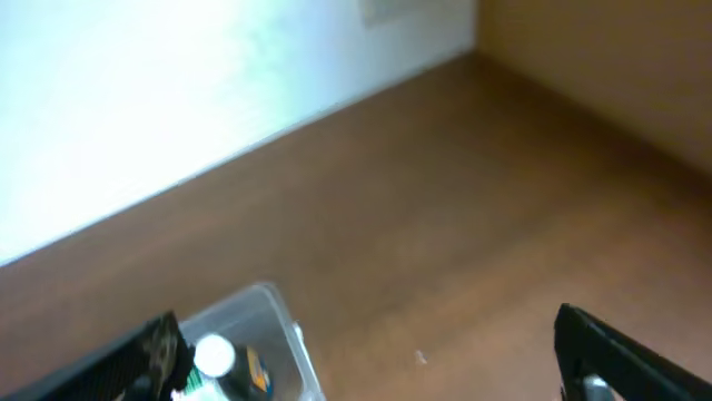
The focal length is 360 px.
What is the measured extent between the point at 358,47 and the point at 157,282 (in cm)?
51.7

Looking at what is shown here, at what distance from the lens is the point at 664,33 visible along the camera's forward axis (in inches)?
17.34

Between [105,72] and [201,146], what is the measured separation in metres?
0.184

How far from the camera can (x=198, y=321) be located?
361 millimetres

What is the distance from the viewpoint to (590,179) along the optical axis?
48.6 centimetres

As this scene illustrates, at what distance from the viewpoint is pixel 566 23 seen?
0.547 meters

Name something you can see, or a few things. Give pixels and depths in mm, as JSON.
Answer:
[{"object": "dark bottle", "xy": [214, 357], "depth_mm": 305}]

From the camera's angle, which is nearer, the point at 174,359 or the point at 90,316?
the point at 174,359

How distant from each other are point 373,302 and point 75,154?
526 mm

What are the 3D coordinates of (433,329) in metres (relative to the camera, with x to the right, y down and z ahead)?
(0.089, 0.143, 0.397)

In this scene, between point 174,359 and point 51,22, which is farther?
point 51,22

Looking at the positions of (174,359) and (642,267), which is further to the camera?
(642,267)

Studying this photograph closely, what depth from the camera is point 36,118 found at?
0.520m

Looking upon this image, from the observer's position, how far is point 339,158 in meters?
0.611

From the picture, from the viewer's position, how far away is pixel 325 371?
39.0 centimetres

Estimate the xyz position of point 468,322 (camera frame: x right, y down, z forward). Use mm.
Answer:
(127, 135, 394)

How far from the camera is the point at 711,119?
1.428ft

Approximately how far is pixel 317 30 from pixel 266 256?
38.9 cm
